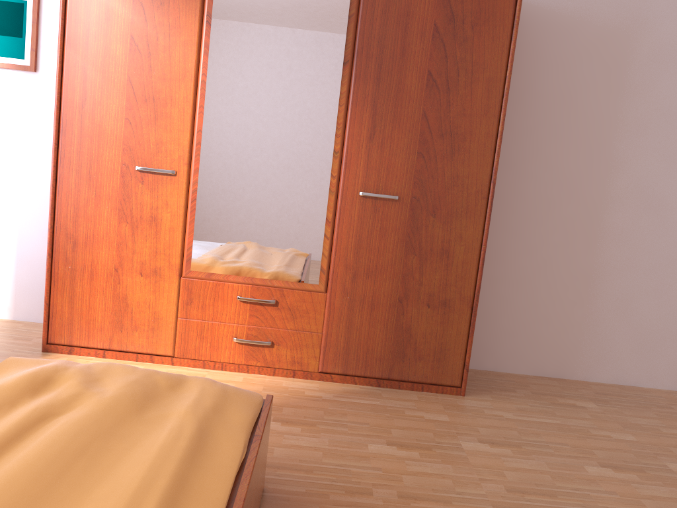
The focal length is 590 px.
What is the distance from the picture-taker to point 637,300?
3.24 metres

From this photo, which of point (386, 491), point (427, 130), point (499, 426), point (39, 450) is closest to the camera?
point (39, 450)

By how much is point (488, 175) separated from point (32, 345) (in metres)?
2.31

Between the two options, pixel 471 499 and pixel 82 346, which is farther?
pixel 82 346

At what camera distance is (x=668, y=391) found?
3.28 meters

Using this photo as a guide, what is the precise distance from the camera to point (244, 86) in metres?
2.62

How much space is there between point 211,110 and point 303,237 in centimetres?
70

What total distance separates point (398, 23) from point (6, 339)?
94.3 inches

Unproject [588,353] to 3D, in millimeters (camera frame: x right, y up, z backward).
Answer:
(1392, -555, -3271)

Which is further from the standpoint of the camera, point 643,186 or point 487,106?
point 643,186

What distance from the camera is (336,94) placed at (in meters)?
2.63

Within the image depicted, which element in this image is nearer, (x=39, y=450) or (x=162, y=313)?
(x=39, y=450)

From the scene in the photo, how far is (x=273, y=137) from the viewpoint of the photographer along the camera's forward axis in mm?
2645

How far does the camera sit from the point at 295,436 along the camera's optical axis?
2.17 metres

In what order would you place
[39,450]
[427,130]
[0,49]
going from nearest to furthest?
[39,450], [427,130], [0,49]

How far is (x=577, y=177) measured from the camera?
3.15 metres

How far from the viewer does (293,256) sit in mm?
2713

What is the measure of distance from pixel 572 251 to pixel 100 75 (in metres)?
2.53

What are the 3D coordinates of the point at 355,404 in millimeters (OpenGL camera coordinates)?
(73, -654, -2549)

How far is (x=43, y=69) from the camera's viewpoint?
3046 millimetres

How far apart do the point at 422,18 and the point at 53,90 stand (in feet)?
6.31

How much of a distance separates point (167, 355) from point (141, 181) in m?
0.82

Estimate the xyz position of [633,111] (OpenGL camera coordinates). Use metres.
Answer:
(1.57, 0.76, -3.11)
